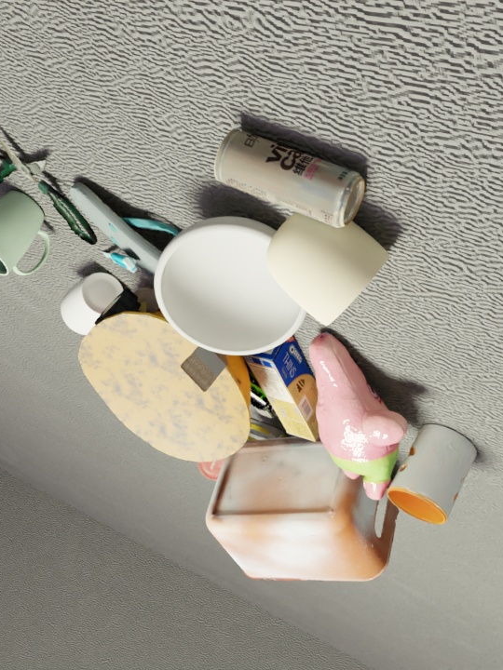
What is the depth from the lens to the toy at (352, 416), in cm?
111.0
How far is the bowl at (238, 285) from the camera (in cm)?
97.7
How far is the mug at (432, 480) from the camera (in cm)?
112.0
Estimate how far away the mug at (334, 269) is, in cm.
85.9
